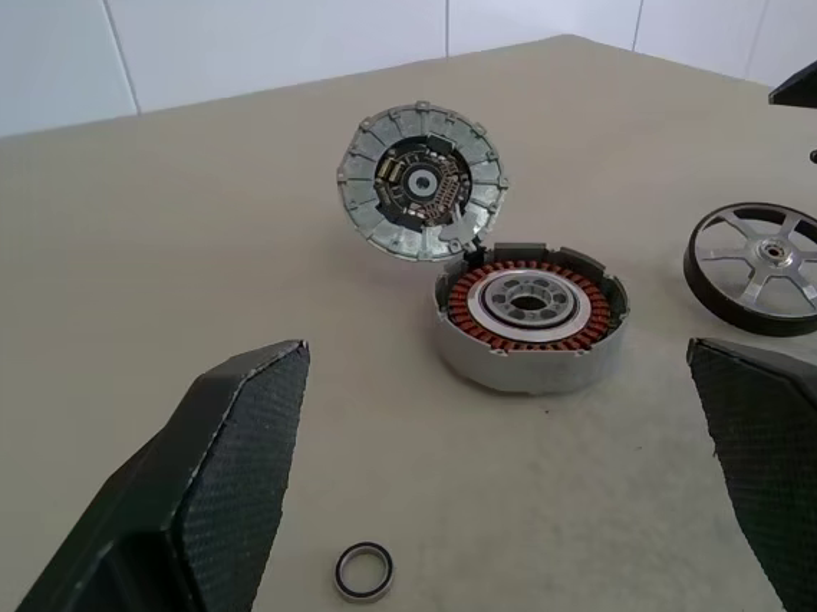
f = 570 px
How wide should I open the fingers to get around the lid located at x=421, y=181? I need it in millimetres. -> About 84 millimetres.
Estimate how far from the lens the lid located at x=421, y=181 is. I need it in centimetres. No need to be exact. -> About 30 centimetres.
